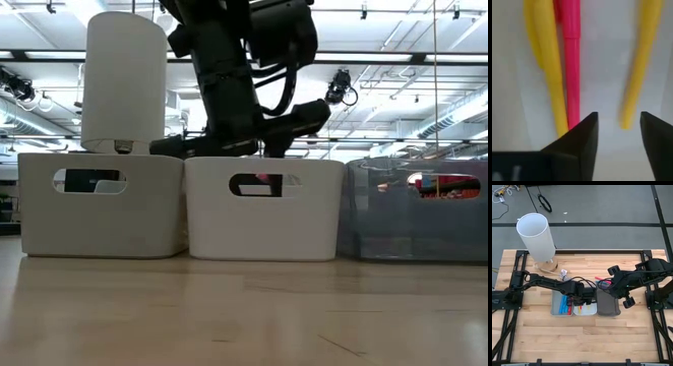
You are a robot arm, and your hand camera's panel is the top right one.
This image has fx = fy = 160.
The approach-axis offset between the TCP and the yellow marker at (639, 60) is 3.0 cm.
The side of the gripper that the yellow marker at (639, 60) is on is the right.
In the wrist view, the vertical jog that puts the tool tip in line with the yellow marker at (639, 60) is 3.6 cm up.
